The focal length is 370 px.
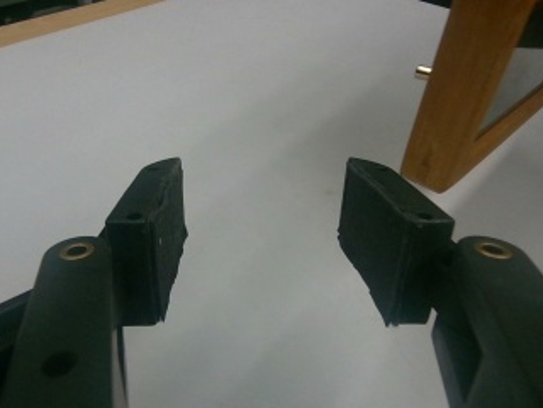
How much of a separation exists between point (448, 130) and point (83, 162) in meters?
0.203

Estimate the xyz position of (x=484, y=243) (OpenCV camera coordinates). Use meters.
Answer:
(0.043, 0.008, 0.078)

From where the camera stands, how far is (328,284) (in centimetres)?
18.1

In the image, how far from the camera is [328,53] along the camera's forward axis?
37.8 centimetres

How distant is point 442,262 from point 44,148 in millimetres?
234

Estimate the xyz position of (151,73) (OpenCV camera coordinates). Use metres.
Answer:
(-0.102, -0.111, 0.306)

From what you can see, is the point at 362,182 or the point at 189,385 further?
the point at 189,385

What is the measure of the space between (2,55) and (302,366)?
34.8 centimetres

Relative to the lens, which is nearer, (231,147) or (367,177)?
(367,177)

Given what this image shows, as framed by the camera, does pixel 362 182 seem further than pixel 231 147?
No

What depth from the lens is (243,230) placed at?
0.198 metres

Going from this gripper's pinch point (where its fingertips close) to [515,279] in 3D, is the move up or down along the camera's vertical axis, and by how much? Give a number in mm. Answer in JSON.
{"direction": "down", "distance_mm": 18}

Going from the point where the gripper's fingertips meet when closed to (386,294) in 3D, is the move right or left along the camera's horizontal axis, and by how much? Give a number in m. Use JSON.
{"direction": "right", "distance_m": 0.031}

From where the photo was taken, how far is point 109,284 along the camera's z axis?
0.064m

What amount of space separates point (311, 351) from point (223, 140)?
15.1cm

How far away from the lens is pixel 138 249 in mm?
77

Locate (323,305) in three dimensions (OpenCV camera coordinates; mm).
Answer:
(23, 47, 173)

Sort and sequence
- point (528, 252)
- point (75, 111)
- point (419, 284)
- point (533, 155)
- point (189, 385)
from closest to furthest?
1. point (419, 284)
2. point (189, 385)
3. point (528, 252)
4. point (75, 111)
5. point (533, 155)

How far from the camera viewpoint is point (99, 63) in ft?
1.013

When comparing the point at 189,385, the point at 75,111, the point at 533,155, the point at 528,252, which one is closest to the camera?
the point at 189,385

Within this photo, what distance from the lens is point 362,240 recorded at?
10.0 cm

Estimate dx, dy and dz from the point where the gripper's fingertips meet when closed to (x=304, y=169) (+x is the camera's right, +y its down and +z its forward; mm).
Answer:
(25, -18, 134)

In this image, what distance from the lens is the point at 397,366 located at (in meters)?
0.158

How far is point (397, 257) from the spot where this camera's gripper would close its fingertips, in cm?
4.3

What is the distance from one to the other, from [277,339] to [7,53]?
33.4 cm

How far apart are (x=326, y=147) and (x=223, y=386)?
0.570ft

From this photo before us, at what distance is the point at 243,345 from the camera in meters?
0.154
